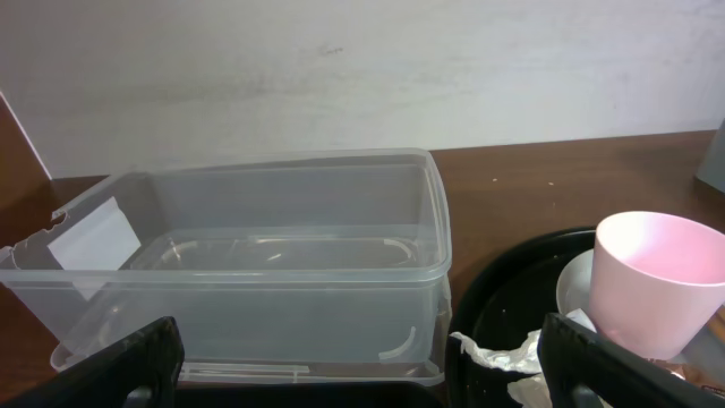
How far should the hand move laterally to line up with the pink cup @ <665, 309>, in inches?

Best guess: 7.3in to the right.

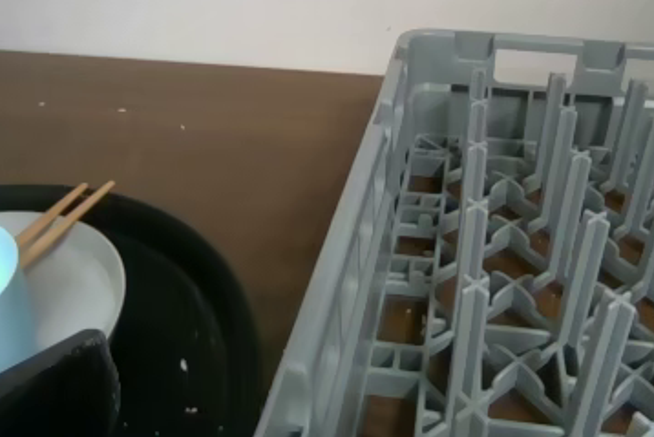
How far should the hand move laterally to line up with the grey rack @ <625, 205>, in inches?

Best guess: 5.8in to the right.

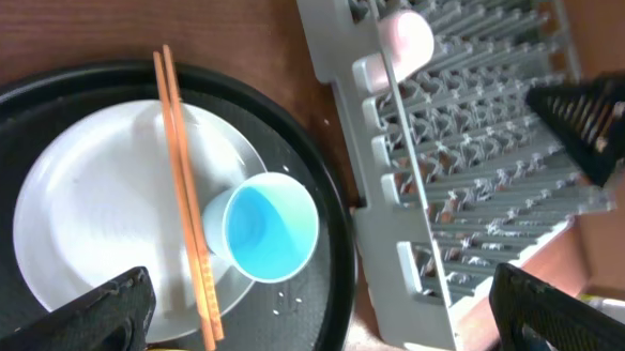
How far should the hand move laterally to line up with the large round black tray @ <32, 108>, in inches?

Best guess: 8.3in to the left.

